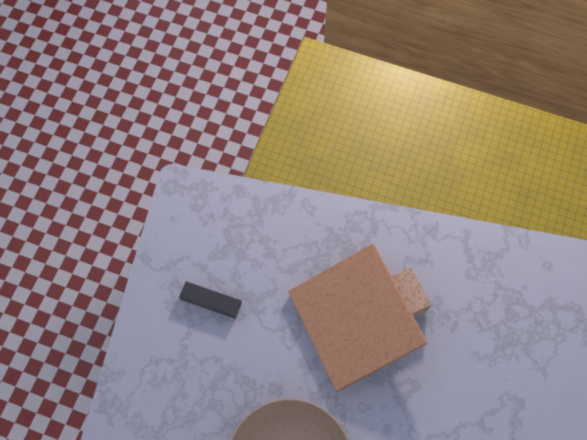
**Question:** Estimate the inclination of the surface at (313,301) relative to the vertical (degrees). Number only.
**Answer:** 69

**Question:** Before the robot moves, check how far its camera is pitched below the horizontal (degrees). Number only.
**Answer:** 68

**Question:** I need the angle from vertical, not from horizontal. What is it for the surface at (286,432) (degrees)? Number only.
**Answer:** 90

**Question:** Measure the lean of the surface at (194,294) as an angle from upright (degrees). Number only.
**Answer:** 90

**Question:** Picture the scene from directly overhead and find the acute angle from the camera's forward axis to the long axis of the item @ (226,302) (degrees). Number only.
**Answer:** 72

